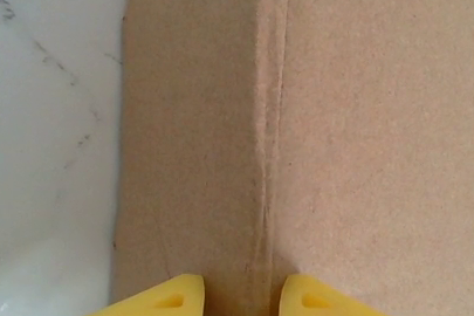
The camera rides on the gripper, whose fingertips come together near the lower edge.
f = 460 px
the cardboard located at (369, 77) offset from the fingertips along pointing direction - 5 centimetres
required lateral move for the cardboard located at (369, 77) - right
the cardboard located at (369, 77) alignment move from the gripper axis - right 3 centimetres, up 3 centimetres
